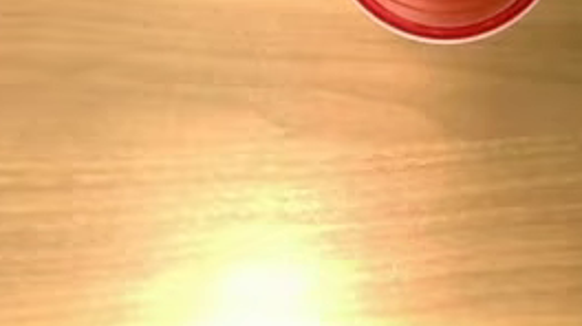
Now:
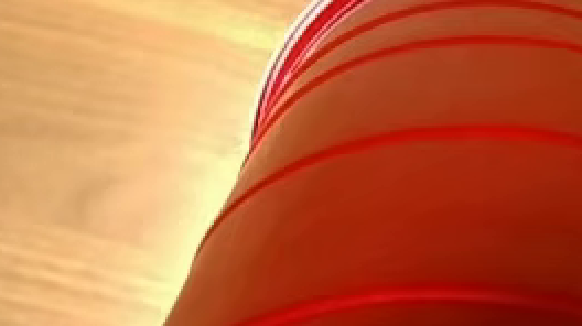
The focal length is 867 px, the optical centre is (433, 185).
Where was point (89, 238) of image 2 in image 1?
out of view
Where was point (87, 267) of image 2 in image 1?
out of view
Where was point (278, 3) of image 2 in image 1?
out of view
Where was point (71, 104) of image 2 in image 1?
out of view
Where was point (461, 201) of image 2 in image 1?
out of view
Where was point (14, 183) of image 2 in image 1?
out of view
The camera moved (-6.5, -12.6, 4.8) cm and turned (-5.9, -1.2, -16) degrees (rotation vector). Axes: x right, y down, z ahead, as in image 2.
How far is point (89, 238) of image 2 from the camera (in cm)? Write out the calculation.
Same point in image 1: out of view, so can't triangulate
Depth by eye ≈ 29.8 cm
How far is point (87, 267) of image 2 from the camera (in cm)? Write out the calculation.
Same point in image 1: out of view, so can't triangulate
Depth by eye ≈ 29.9 cm
